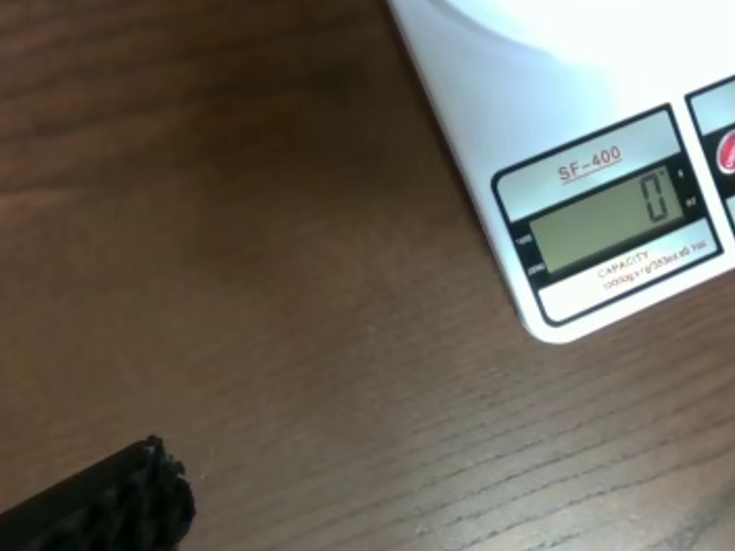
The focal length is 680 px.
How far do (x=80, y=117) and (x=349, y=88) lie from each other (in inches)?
3.60

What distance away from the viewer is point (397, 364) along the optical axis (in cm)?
23.8

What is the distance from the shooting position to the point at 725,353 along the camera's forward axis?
230 mm

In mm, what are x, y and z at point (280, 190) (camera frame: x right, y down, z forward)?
(-29, -29, 243)

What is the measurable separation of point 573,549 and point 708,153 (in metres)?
0.146

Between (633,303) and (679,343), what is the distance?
3.0 centimetres

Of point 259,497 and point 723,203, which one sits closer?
point 723,203

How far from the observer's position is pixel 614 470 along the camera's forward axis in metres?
0.232

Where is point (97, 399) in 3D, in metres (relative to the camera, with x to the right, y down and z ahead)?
(-0.088, 0.041, 0.245)

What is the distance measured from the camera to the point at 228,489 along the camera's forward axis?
0.241 meters

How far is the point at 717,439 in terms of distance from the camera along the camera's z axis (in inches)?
9.04

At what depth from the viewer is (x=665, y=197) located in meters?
0.216

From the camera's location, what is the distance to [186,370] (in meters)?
0.243

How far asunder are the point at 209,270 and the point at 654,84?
0.163 meters

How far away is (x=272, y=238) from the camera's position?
9.55 inches

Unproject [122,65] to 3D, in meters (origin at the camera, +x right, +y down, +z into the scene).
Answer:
(-0.083, -0.072, 0.248)

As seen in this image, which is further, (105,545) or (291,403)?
(291,403)

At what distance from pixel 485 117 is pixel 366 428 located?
11.3 cm

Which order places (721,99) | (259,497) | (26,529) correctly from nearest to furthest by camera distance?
(26,529) < (721,99) < (259,497)

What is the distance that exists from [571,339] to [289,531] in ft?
0.377

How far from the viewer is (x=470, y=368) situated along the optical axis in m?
0.237

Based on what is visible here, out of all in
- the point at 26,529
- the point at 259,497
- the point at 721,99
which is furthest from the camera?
the point at 259,497

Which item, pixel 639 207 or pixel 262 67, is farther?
pixel 262 67
